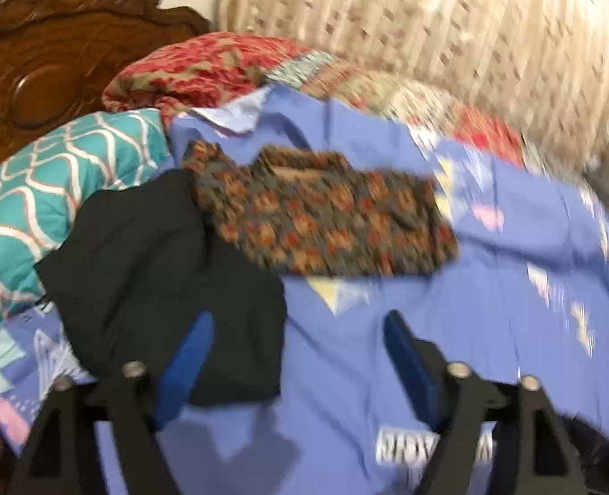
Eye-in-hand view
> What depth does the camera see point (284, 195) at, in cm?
46.8 centimeters
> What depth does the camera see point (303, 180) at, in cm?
48.3 centimeters
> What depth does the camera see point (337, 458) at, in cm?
21.3 centimeters
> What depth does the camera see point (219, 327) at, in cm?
24.2 centimeters
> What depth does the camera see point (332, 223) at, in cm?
42.7 centimeters
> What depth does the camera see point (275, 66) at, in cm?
56.1 centimeters
